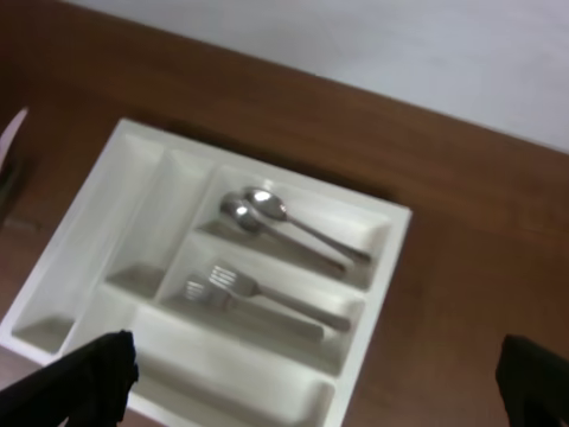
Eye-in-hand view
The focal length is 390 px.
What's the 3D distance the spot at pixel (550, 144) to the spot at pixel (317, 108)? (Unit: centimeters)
34.3 cm

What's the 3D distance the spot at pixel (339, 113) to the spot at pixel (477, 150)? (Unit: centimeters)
20.9 cm

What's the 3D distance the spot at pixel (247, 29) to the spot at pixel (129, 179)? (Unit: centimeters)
29.1 cm

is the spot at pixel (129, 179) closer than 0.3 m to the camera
no

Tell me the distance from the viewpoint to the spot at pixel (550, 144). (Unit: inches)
20.4 in

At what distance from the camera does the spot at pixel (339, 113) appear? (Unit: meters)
0.587 m

